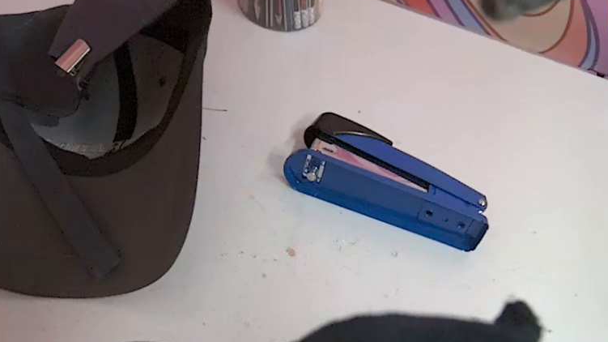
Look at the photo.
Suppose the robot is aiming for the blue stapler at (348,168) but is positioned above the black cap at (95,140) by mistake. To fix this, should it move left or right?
Right
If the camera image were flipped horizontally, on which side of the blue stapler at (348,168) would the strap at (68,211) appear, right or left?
Right
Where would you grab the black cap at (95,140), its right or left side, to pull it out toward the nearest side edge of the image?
Left
